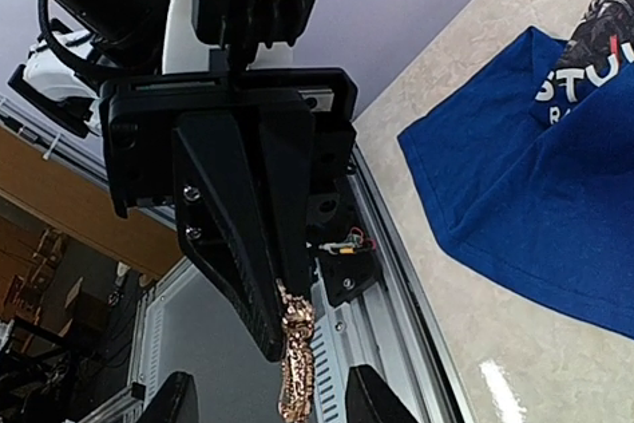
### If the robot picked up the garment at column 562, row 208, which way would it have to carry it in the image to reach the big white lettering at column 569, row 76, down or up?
up

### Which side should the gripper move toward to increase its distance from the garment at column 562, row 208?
left

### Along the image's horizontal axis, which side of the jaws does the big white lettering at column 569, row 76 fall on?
right

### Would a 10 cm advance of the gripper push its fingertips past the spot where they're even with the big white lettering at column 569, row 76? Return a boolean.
false

